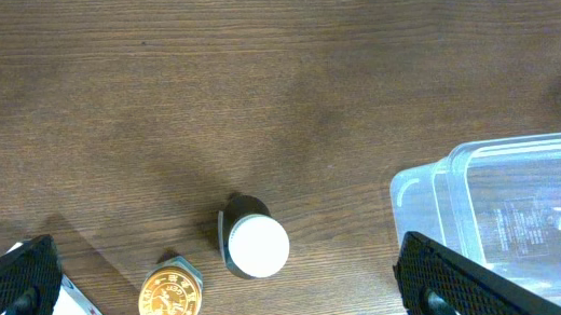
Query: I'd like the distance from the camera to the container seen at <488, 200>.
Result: 30.5 cm
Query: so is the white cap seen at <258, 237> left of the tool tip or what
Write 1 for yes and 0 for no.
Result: 0
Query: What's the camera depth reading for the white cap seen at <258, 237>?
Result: 17.7 cm
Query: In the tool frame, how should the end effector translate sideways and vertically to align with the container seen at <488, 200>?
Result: 22.6 cm right, 11.8 cm down
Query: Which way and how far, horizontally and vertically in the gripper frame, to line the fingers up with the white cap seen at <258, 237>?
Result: 1.4 cm right, 5.5 cm down
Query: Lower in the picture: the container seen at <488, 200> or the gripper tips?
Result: the gripper tips
